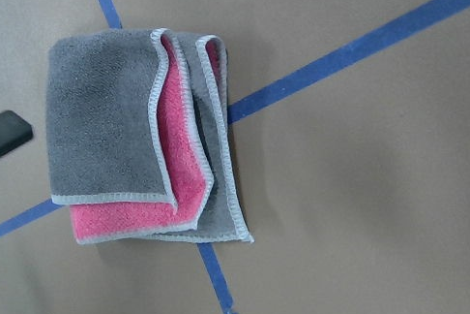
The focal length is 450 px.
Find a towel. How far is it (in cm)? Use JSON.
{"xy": [190, 115], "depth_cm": 24.7}
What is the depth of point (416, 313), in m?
0.209
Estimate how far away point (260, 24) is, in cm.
24.2
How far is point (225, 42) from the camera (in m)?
0.254
